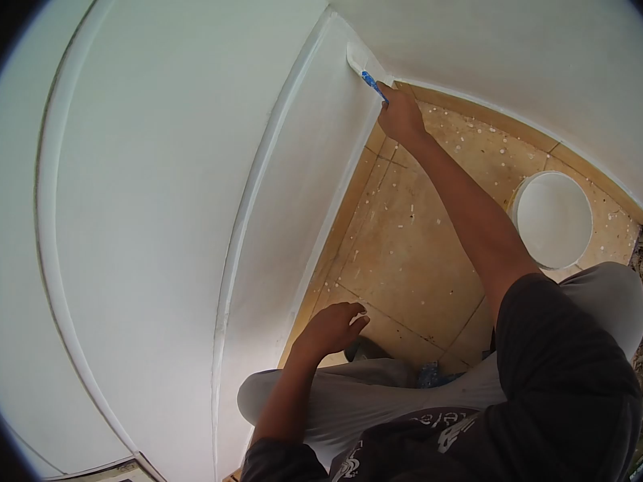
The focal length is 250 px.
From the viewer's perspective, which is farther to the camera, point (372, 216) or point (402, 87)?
point (372, 216)

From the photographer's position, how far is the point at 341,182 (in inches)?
24.28

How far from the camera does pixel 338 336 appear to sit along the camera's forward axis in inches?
14.41

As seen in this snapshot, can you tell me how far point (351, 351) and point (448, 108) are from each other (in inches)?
30.00

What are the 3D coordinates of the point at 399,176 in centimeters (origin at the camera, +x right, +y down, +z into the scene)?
(20.8, -17.5, 63.1)

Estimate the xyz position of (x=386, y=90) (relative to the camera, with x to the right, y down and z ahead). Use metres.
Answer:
(0.111, -0.270, 0.374)

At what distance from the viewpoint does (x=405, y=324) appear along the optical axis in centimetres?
65.1

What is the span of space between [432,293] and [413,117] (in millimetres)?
454

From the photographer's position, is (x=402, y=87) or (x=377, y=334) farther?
(x=377, y=334)

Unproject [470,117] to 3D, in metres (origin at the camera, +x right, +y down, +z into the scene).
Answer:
(0.389, -0.333, 0.509)

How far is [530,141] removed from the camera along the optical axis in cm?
42.3

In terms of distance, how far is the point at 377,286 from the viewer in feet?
2.275

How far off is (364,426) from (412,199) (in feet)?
1.786

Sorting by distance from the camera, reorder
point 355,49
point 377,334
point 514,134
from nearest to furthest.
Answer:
point 355,49 → point 514,134 → point 377,334

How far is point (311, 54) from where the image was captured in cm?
34.3

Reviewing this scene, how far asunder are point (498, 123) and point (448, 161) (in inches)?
13.78

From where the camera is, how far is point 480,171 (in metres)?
0.513

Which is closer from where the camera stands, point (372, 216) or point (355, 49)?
point (355, 49)

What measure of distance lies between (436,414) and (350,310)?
0.225m

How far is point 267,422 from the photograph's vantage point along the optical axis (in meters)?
0.334

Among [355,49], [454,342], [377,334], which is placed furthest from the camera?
[377,334]

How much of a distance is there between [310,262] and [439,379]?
1.572ft

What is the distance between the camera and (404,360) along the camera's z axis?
64.2cm
